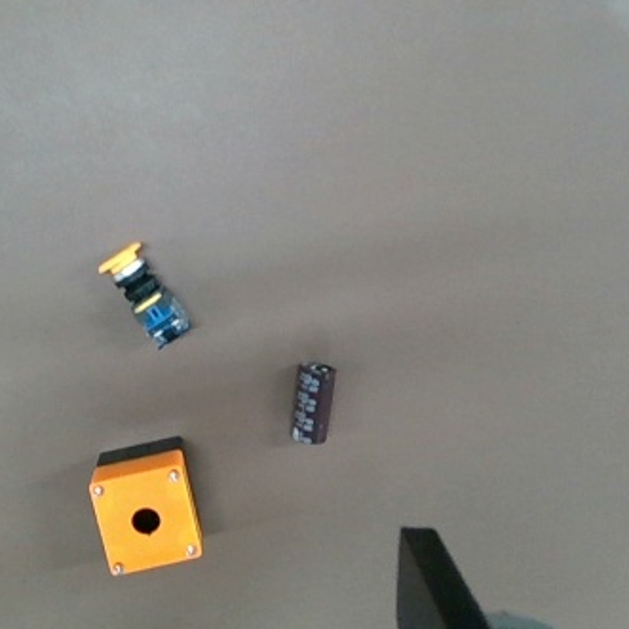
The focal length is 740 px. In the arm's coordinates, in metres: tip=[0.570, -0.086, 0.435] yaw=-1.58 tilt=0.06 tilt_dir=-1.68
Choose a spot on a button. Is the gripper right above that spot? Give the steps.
Button: pixel (141, 293)
Spot straight below the gripper: (190, 287)
Error right in the image: about -0.037 m
Error up in the image: about -0.001 m
Image right, in the arm's axes = (cos(yaw), sin(yaw)) = (cos(-1.58), sin(-1.58)) = (-0.009, -1.000)
Image up, in the arm's axes = (-sin(yaw), cos(yaw)) = (1.000, -0.009)
Move = error right * image right + error up * image up = -0.037 * (-0.009, -1.000) + (-0.001) * (1.000, -0.009) = (-0.001, 0.037) m
Goal = tip + move = (0.570, -0.086) + (-0.001, 0.037) = (0.569, -0.049) m
Distance to move = sqrt((-0.001)^2 + 0.037^2) = 0.037 m
Lined up (within 0.02 m)? 0.037 >= 0.02, so no
